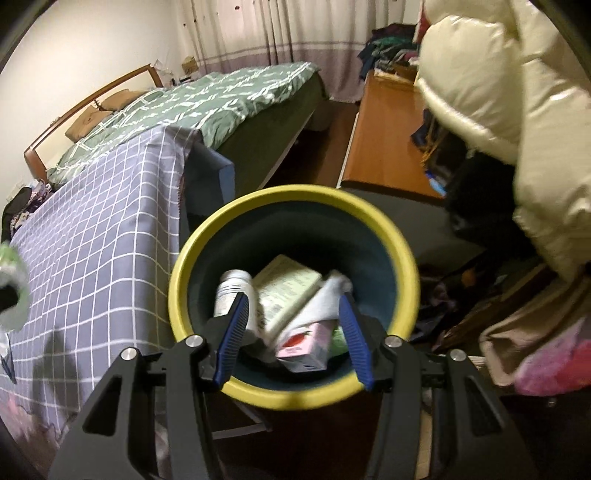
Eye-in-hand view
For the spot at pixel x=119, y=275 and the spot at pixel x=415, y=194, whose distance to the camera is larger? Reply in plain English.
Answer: Of the pair the spot at pixel x=119, y=275 and the spot at pixel x=415, y=194, the one farther out is the spot at pixel x=415, y=194.
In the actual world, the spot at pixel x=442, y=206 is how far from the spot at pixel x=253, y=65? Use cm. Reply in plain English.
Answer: The distance from the spot at pixel x=442, y=206 to the spot at pixel x=253, y=65 is 291.3 cm.
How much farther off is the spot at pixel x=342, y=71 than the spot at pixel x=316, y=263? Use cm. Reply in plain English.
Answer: Measured from the camera, the spot at pixel x=342, y=71 sits behind the spot at pixel x=316, y=263 by 166.5 cm.
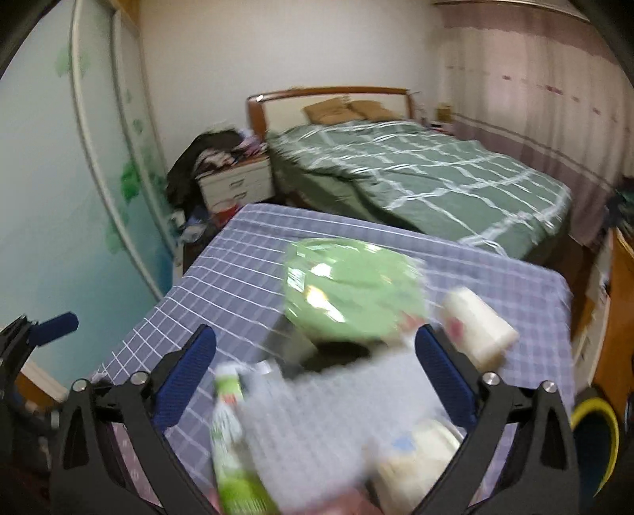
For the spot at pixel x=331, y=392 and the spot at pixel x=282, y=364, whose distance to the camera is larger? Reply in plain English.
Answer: Of the pair the spot at pixel x=331, y=392 and the spot at pixel x=282, y=364, the one farther out is the spot at pixel x=282, y=364.
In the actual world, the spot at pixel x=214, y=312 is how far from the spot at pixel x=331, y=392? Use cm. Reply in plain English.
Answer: The distance from the spot at pixel x=214, y=312 to the spot at pixel x=331, y=392 is 23.0 cm.
